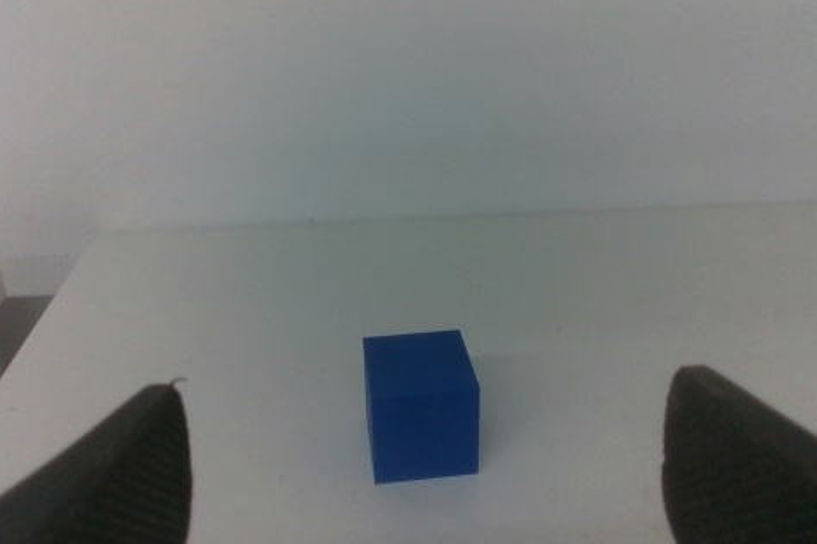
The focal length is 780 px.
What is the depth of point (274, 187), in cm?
62.7
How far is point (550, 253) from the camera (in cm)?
58.2
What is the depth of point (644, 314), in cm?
50.1
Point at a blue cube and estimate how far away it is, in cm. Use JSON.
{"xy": [422, 406], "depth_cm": 35.5}
